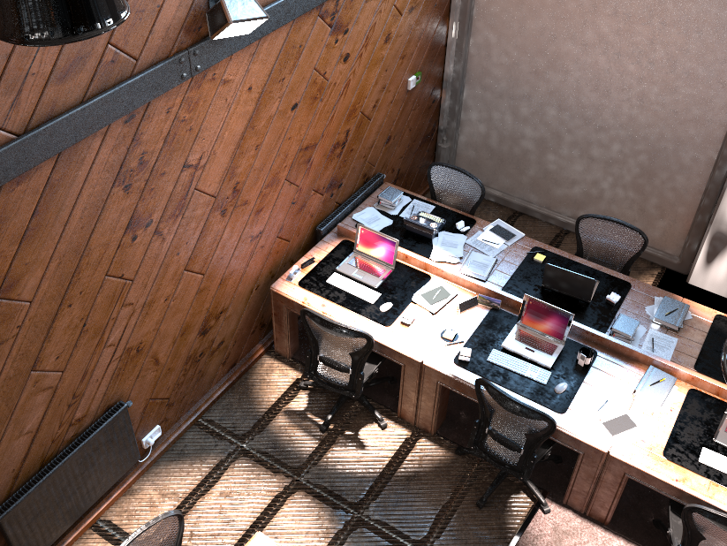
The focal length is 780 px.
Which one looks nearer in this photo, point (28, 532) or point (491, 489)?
point (28, 532)

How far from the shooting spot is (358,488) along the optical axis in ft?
18.5

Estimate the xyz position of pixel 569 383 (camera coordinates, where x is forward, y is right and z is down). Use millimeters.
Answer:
(5448, 1427, 768)

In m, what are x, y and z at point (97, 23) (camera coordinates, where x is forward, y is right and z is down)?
(2.38, -0.81, -0.76)

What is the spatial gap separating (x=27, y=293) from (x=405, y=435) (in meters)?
3.01

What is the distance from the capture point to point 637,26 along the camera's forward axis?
645 cm

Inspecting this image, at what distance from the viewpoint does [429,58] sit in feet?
23.8

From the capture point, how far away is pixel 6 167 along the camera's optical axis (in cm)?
366

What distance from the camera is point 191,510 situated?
18.0 feet

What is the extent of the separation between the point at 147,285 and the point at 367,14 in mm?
2691

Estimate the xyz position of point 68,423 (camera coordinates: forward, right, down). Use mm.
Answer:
(4847, -1815, 925)

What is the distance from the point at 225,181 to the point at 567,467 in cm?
323

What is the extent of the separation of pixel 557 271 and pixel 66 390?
11.7 feet

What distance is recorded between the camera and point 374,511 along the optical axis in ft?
18.1

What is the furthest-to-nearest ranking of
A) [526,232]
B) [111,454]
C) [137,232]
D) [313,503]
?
[526,232], [313,503], [111,454], [137,232]

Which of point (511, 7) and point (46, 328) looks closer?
point (46, 328)

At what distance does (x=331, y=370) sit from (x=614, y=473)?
209 centimetres

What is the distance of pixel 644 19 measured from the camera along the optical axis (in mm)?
6388

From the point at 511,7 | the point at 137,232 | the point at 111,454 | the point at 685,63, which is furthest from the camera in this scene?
the point at 511,7

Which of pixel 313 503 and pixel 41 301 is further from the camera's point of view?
pixel 313 503

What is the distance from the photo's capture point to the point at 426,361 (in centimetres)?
558

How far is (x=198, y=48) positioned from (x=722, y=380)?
415cm

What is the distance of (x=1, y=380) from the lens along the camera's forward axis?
4227 mm
